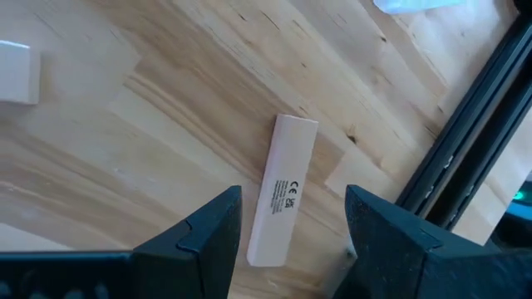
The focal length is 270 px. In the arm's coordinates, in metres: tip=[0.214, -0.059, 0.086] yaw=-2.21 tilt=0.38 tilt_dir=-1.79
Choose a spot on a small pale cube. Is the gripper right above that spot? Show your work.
Small pale cube: at (19, 56)
Spot straight below the gripper: (238, 149)
Offset right in the image ≈ -0.116 m
Offset up in the image ≈ 0.060 m
Image right, in the arm's axes = (cos(yaw), sin(yaw)) = (cos(-2.21), sin(-2.21)) = (-0.597, -0.803)
Image up, in the arm's axes = (-sin(yaw), cos(yaw)) = (0.803, -0.597)
Move = offset right × image right + offset up × image up = -0.116 × (-0.597, -0.803) + 0.060 × (0.803, -0.597) = (0.117, 0.057) m
Target = tip + move = (0.214, -0.059) + (0.117, 0.057) = (0.331, -0.002) m
Length of the move = √(0.117² + 0.057²) = 0.130 m
Lined up (within 0.02 m)? 0.130 ≥ 0.02, so no
